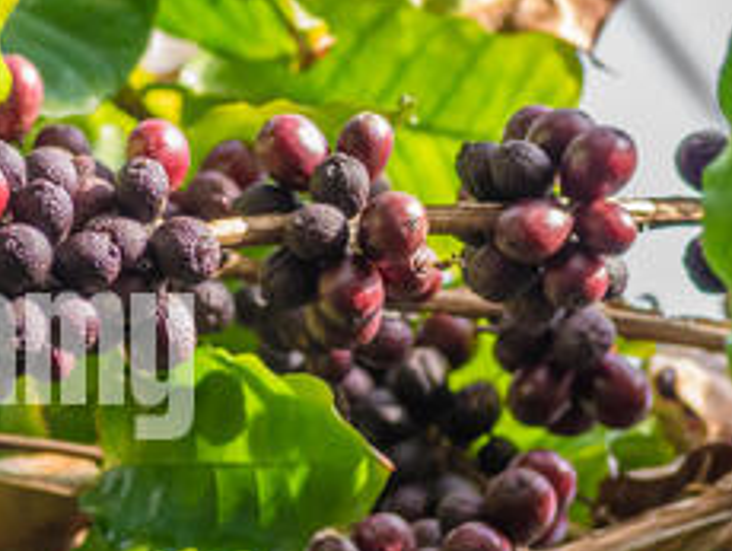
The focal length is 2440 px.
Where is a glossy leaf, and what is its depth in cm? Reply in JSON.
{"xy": [408, 78], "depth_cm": 50.5}
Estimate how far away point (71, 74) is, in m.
0.470
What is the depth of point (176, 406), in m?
0.435
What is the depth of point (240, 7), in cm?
51.9
